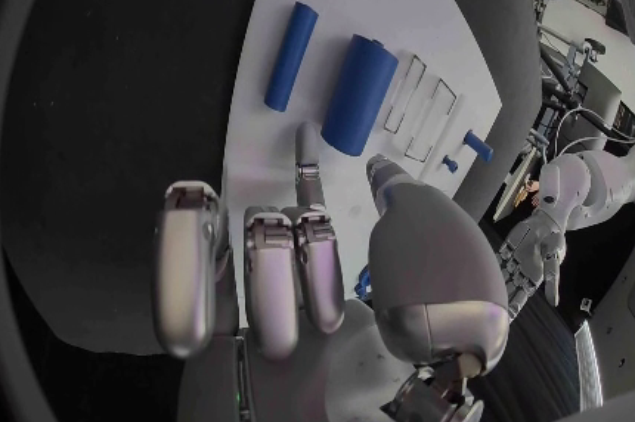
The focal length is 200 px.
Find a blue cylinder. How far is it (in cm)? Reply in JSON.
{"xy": [368, 68], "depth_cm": 10.8}
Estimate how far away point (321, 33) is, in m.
0.110
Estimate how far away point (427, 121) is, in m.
0.176
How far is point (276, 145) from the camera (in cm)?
13.5
